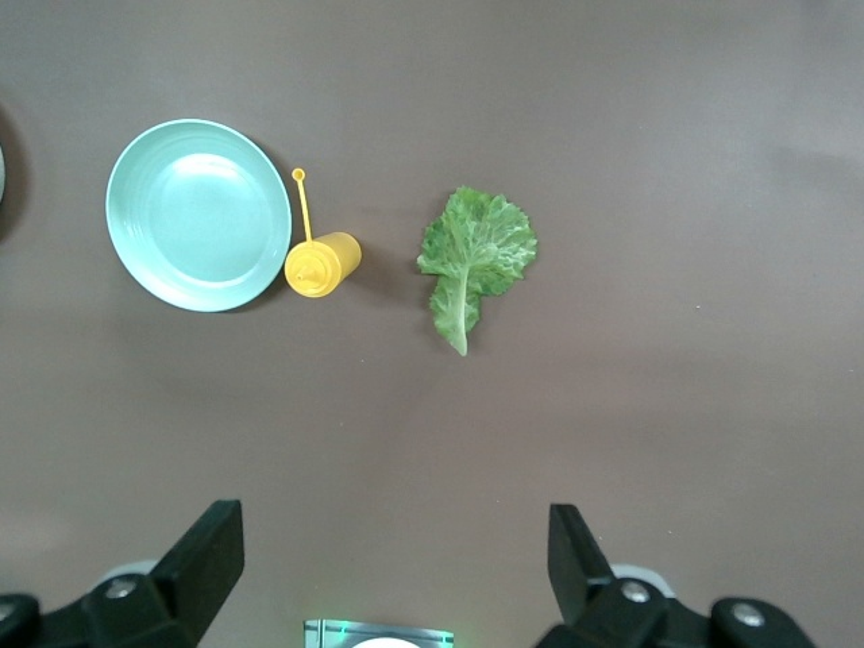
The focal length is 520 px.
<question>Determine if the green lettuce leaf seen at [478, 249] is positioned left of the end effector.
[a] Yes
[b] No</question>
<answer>b</answer>
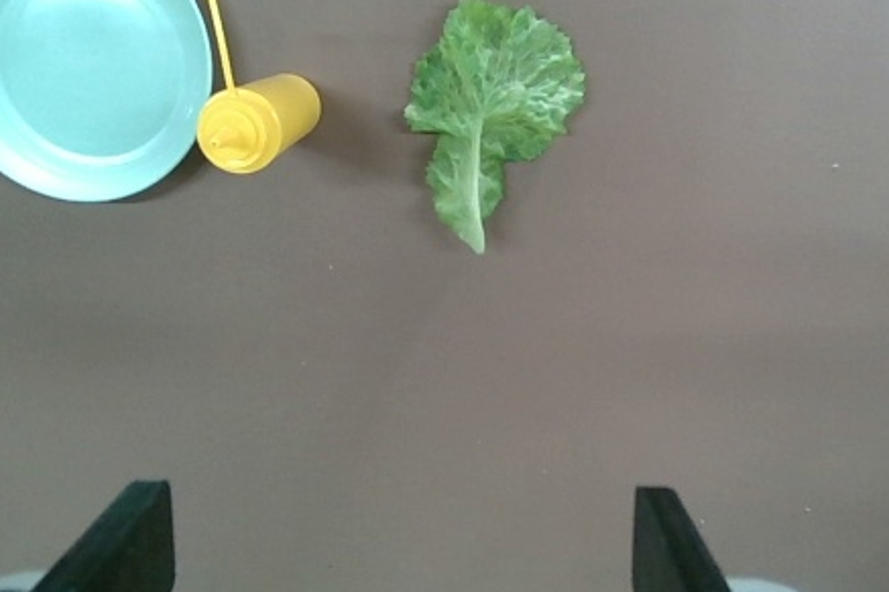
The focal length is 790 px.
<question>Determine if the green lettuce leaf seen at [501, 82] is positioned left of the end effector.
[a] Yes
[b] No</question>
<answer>b</answer>
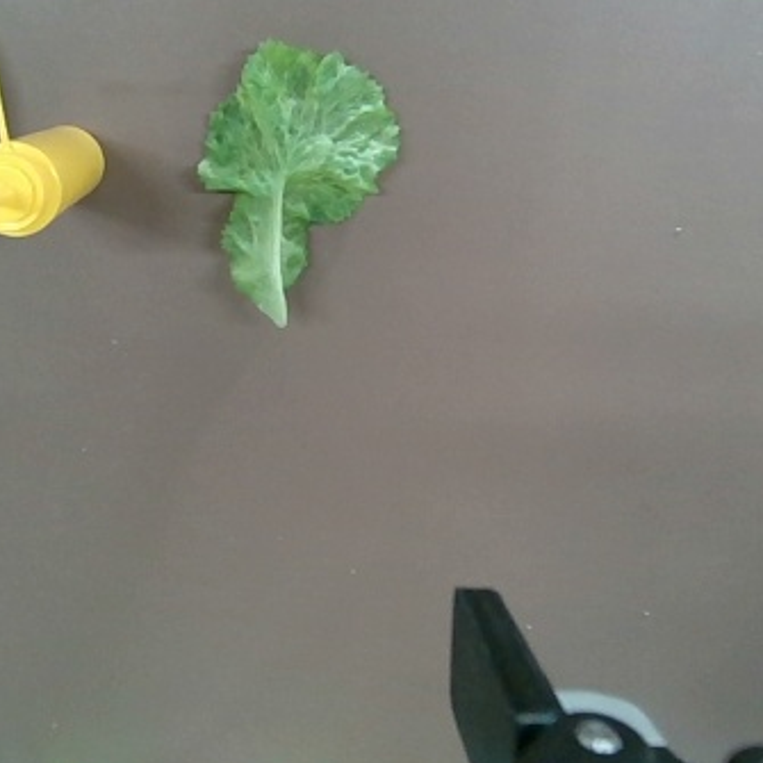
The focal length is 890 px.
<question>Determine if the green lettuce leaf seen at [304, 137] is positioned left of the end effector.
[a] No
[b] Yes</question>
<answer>a</answer>
